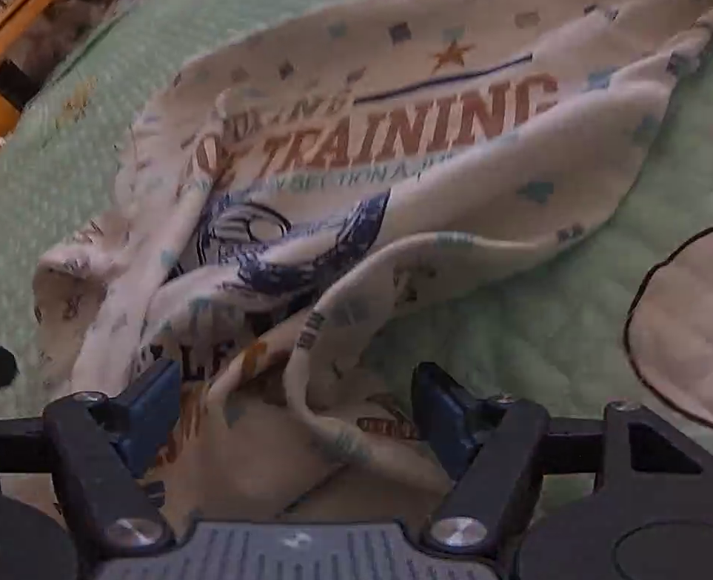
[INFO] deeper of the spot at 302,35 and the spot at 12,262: spot at 12,262
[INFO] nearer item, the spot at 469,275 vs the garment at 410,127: spot at 469,275
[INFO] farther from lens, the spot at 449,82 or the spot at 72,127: spot at 72,127
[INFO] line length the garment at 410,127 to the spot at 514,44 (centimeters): 7
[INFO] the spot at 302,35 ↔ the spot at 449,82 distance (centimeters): 11
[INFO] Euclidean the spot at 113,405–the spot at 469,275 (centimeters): 11
